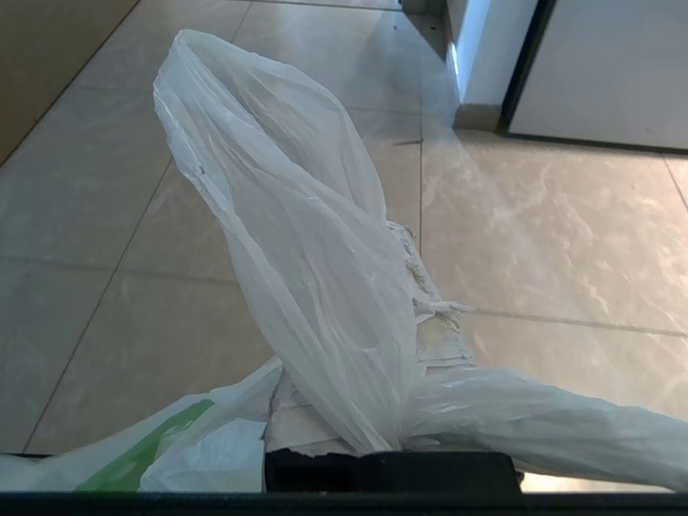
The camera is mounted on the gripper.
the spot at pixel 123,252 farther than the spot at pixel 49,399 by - 19.8 cm
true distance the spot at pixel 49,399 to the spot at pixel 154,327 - 20.0 cm
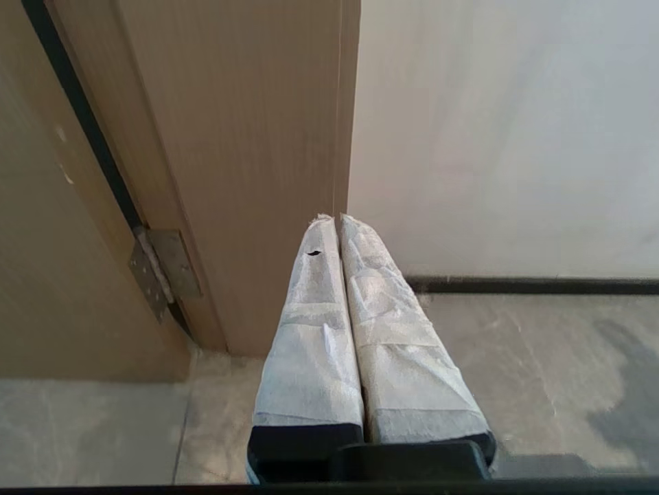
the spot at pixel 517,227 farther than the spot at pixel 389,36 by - 26.2 cm
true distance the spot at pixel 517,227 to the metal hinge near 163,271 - 58.2 cm
